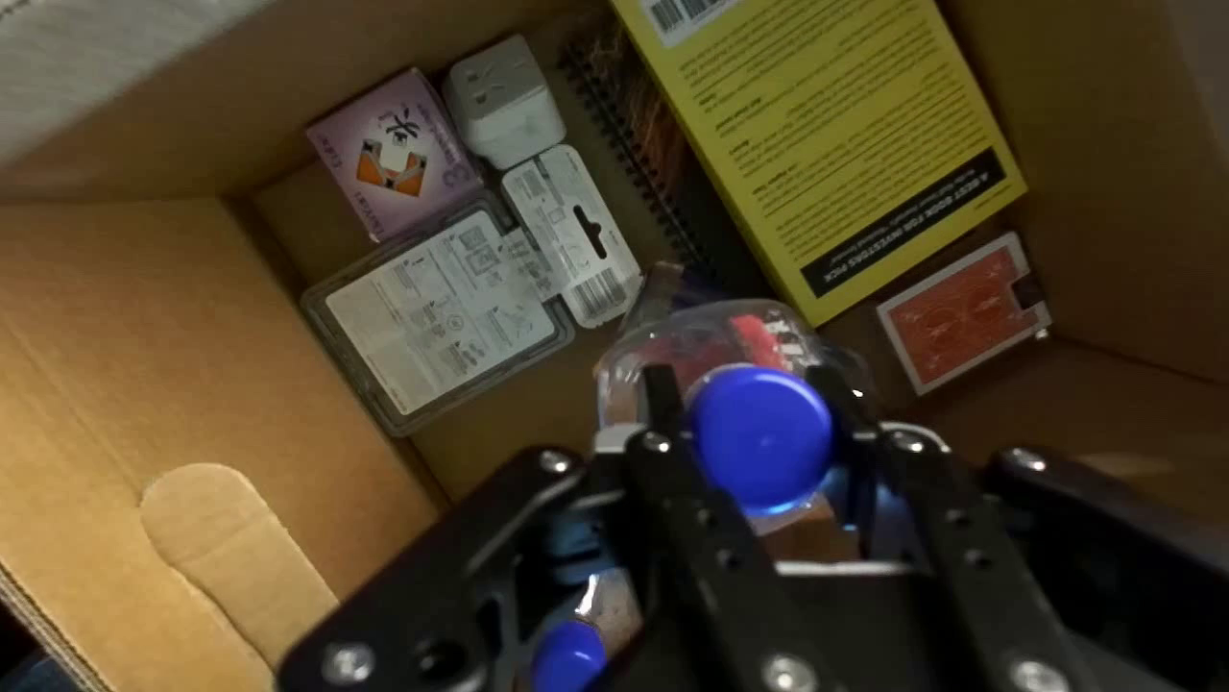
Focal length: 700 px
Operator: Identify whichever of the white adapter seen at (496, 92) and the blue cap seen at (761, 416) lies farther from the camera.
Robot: My answer is the white adapter.
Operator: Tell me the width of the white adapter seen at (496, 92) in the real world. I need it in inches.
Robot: It's about 2 inches across.
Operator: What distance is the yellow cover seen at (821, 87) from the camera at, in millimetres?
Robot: I'd estimate 368 millimetres.
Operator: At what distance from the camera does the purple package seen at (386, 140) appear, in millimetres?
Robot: I'd estimate 338 millimetres.
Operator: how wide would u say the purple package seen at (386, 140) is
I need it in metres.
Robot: About 0.06 metres.
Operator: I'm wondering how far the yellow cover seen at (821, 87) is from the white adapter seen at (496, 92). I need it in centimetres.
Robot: Best guess: 17 centimetres.
